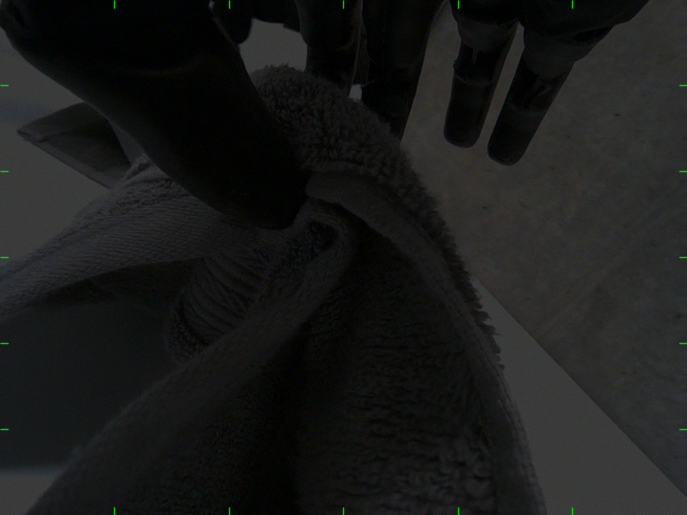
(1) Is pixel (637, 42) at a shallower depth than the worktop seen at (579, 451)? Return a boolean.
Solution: false
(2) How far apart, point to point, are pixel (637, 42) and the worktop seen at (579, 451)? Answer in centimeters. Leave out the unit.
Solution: 55.4
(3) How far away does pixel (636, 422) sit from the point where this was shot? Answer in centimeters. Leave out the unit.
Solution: 53.3
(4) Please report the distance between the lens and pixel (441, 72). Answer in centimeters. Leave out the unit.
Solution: 84.0
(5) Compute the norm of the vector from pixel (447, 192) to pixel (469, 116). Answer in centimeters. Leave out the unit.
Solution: 64.1
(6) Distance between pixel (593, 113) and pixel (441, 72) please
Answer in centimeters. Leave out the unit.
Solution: 31.8
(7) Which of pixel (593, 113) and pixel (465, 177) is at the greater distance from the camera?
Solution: pixel (465, 177)
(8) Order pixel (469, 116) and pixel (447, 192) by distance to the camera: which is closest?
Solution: pixel (469, 116)
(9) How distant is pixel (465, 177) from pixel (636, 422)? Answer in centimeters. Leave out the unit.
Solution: 44.9
